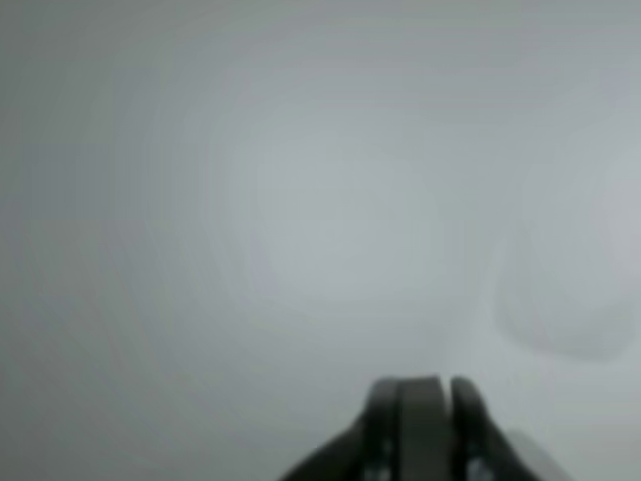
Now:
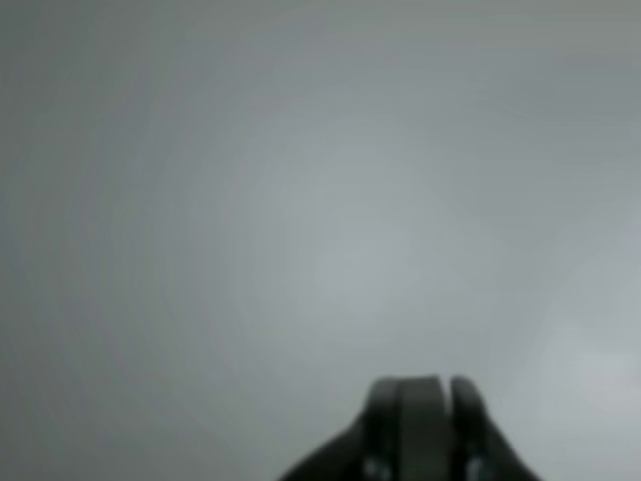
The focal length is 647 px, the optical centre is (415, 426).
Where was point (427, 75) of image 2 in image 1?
[235, 39]
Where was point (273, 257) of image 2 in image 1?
[114, 288]
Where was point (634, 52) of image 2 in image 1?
out of view
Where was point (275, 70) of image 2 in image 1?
[73, 72]
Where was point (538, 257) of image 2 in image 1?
[394, 231]
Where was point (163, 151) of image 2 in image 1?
out of view
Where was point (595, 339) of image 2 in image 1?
[473, 315]
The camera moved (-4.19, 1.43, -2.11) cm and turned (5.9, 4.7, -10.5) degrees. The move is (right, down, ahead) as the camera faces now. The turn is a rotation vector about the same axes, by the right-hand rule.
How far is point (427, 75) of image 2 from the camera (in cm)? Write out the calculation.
Match in image 1: (235, 39)
Lens distortion: small
With the camera's turn undone = (235, 39) rotated by (-5.9, -4.7, 10.5) degrees = (255, 88)
Shift in x = 255 - 427 = -172 px
Pixels from centre = 255 - 415 = -160 px
Depth = (focal length * move right - pixels from centre * move ahead) / shift = (647 * (-4.19) - (-160) * (-2.11)) / (-172) = (-2710.93 - 337.6) / (-172) = -3048.53 / (-172) = 17.7 cm
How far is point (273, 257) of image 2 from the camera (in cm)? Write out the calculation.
Match in image 1: (114, 288)
Lens distortion: small
With the camera's turn undone = (114, 288) rotated by (-5.9, -4.7, 10.5) degrees = (80, 294)
Shift in x = 80 - 273 = -193 px
Pixels from centre = 80 - 415 = -335 px
Depth = (focal length * move right - pixels from centre * move ahead) / shift = (647 * (-4.19) - (-335) * (-2.11)) / (-193) = (-2710.93 - 706.85) / (-193) = -3417.78 / (-193) = 17.7 cm
